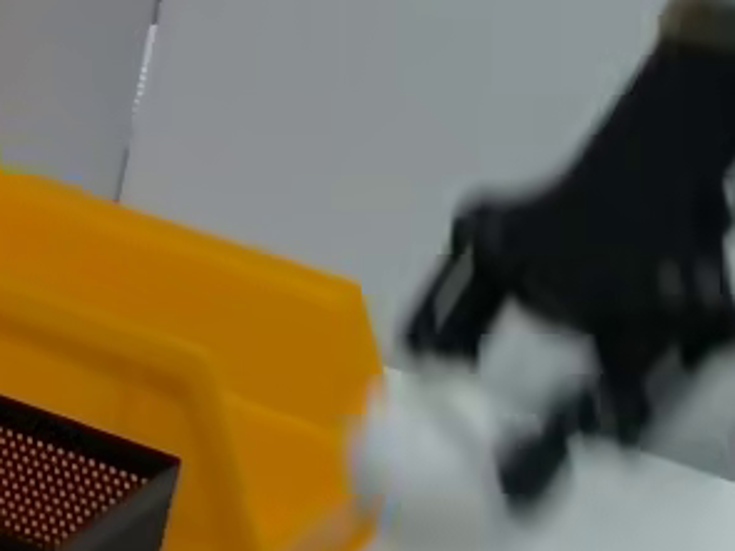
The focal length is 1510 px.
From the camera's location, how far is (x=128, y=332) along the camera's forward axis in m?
0.48

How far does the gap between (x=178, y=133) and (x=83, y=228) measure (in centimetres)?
31.6

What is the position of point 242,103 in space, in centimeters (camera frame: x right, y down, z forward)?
(-7.5, -10.4, 91.5)

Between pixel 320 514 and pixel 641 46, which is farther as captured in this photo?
pixel 641 46

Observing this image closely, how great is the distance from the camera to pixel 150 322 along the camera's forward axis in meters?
0.62

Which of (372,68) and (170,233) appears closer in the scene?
(170,233)

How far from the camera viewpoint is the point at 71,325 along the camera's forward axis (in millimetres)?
487

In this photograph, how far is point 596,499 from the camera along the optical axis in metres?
0.78

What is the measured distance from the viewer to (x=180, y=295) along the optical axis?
2.014ft

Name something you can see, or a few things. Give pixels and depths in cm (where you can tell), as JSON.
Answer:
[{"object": "paper ball", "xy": [432, 464]}, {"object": "trash can", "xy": [31, 292], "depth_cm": 49.0}]

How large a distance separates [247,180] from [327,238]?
61 mm

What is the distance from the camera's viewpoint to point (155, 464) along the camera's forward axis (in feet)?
1.37

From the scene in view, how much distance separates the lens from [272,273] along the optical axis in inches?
23.74

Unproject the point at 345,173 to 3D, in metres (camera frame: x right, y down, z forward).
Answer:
(-0.013, -0.061, 0.906)

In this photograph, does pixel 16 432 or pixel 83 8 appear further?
pixel 83 8

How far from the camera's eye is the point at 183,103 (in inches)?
36.47

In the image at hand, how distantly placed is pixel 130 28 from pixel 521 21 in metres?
0.23

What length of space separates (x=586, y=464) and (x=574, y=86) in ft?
0.70
